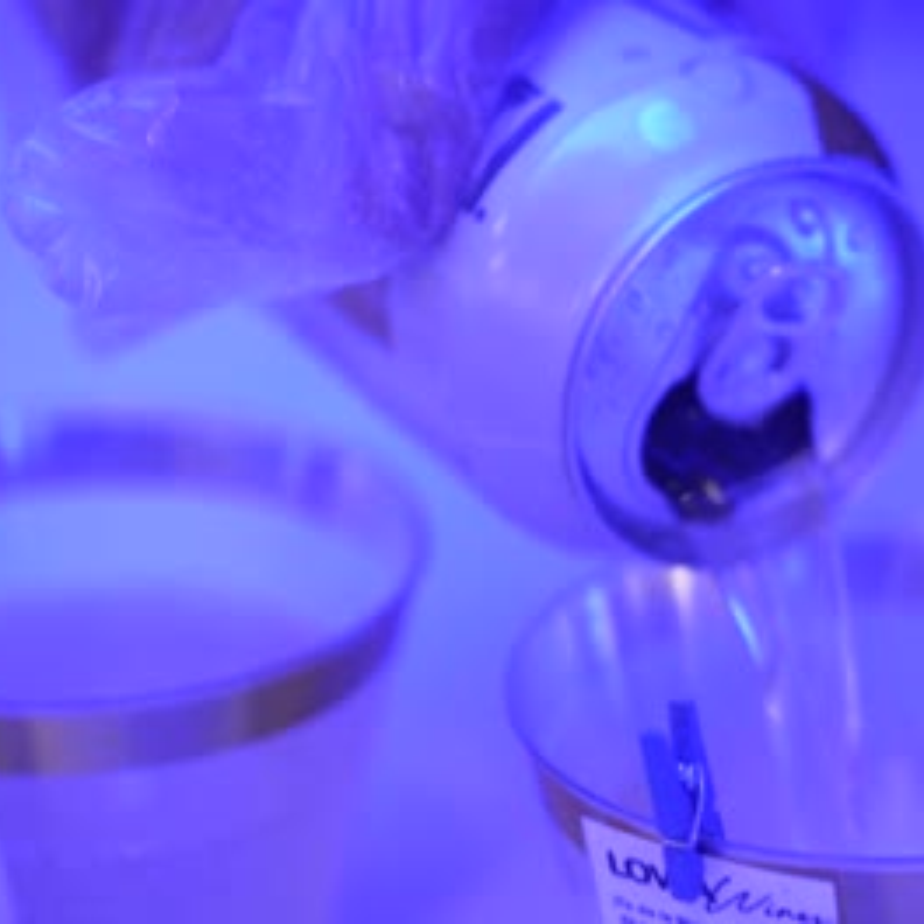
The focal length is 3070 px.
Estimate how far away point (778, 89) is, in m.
0.407
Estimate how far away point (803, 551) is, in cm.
44.4
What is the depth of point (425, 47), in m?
0.420
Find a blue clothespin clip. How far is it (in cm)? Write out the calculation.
Pixel: (684, 799)
Opposite edges: (673, 705), (691, 901)
Apparent size = sqrt((691 - 673)**2 + (901 - 705)**2) = 197 px
Physical size ~ 2.3 cm
Distance from the camera = focal length * physical size / apparent size = 3070 * 2.3 / 197 = 35.8 cm
